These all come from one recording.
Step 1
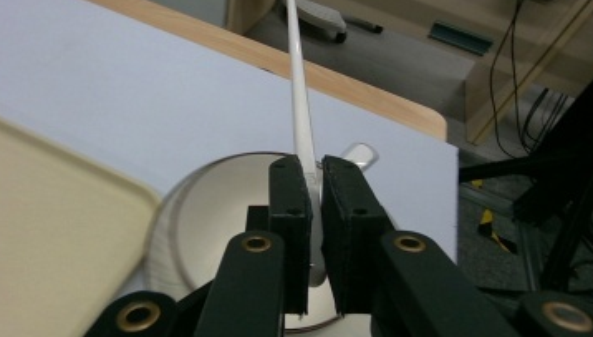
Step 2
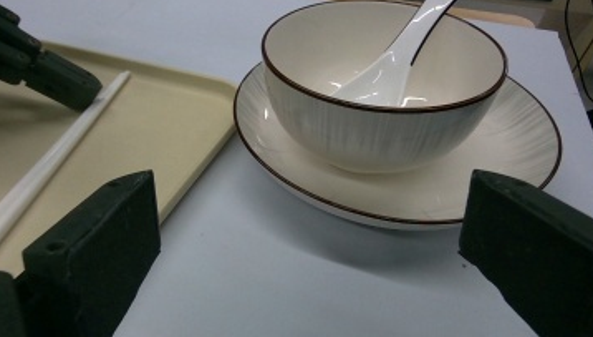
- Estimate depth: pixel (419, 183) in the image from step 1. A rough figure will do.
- 14in or so.
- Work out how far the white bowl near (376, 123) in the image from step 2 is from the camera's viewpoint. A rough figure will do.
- It's about 6in away.
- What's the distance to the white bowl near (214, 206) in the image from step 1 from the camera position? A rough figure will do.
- The depth is 8in.
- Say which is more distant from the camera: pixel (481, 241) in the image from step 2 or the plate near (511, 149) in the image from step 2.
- the plate near (511, 149) in the image from step 2
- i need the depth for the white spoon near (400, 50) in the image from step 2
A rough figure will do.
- That's 8in.
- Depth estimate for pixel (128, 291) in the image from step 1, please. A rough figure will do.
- 9in or so.
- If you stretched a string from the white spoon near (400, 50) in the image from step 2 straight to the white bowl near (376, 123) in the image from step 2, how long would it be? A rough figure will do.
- Roughly 3in.
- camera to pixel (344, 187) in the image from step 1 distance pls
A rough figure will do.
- It's about 4in away.
